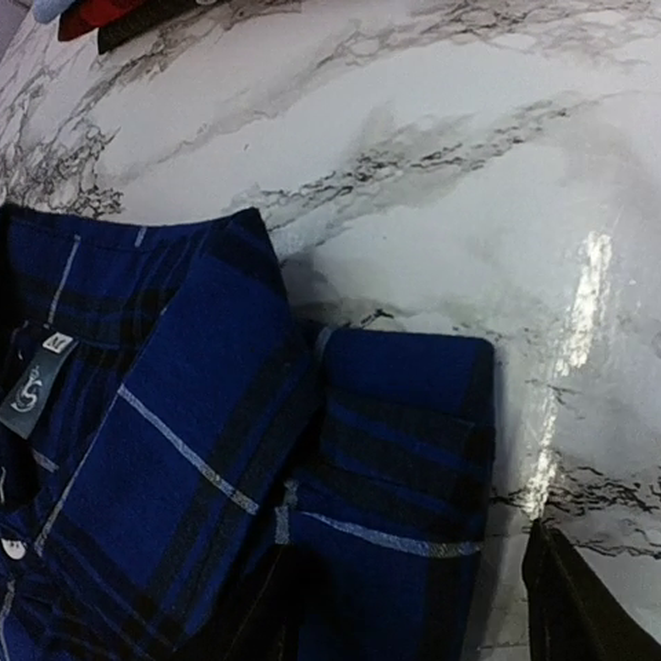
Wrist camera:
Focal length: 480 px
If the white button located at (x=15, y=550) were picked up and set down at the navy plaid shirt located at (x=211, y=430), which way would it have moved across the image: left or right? Right
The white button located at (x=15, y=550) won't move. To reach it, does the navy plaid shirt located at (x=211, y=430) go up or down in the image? Down
